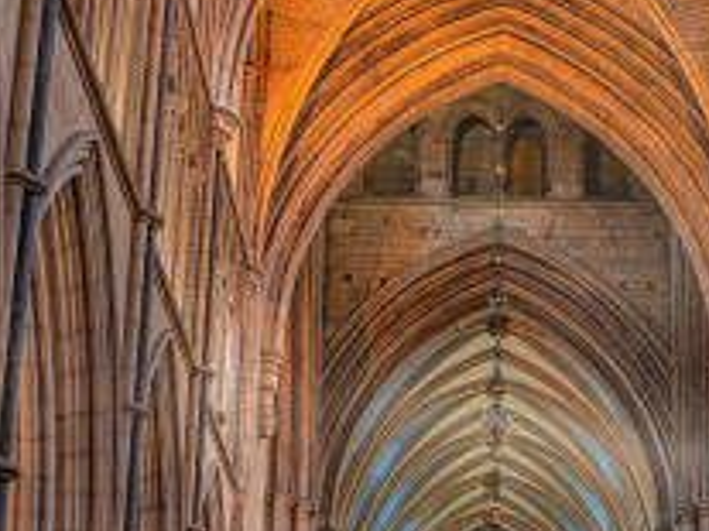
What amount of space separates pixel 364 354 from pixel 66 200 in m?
21.9

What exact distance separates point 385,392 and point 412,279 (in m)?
3.43

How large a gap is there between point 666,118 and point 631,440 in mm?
10769

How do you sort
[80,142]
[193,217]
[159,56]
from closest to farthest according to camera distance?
[80,142], [159,56], [193,217]

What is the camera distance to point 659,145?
1137 inches

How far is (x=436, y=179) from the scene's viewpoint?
115ft

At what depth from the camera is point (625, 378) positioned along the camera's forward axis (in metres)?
35.1

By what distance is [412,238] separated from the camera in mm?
35002

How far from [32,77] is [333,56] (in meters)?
16.7

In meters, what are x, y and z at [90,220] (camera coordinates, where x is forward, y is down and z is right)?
(13.73, -0.32, -1.86)

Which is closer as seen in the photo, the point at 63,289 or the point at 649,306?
the point at 63,289

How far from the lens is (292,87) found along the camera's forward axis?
26.8m

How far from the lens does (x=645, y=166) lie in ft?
95.7

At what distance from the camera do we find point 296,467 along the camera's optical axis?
3281 centimetres

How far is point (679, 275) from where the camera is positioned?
34.5 m

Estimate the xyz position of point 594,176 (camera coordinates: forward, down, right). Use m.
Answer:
(35.18, -1.69, 4.53)

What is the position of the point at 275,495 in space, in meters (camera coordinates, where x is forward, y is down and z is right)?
(31.62, 3.81, -1.27)

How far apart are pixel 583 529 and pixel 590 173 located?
19037 mm

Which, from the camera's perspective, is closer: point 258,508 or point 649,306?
point 258,508

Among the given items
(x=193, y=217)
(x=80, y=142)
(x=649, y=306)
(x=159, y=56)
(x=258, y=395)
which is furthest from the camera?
(x=649, y=306)

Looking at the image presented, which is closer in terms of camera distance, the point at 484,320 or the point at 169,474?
the point at 169,474

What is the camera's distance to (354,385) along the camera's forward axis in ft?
115

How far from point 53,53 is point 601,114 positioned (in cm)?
1849
